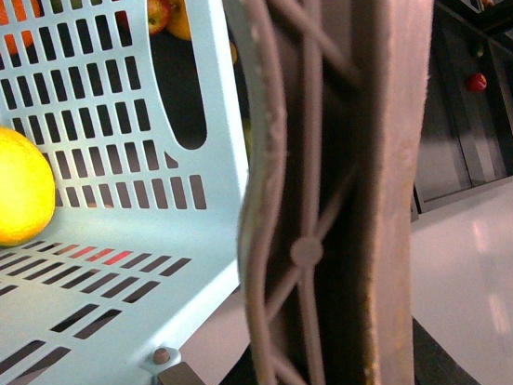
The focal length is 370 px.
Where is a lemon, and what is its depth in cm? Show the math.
Position in the image: (19, 189)
Opposite edges: (27, 139), (27, 241)
Size in pixels = 241 - 139 = 102 px
Physical size: about 7.3 cm
Distance from the camera = focal length * physical size / size in pixels = 370 * 7.3 / 102 = 26.5 cm
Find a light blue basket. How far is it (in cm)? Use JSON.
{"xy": [111, 281], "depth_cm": 22.1}
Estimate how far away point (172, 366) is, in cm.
14.8
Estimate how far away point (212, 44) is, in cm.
21.7
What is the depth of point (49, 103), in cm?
26.5
